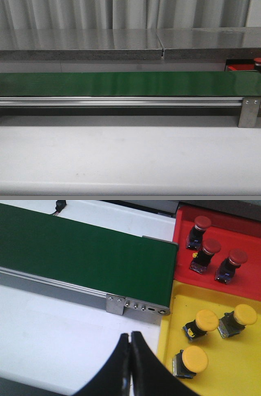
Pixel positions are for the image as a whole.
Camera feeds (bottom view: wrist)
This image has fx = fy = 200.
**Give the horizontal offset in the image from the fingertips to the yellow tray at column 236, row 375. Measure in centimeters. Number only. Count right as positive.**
18.5

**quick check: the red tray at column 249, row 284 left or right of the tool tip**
right

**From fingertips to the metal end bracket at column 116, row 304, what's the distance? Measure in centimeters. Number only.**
24.9

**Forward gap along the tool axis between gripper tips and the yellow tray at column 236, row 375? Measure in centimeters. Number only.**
18.7

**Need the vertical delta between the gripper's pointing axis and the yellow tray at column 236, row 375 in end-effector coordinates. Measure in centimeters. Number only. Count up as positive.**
-19.1

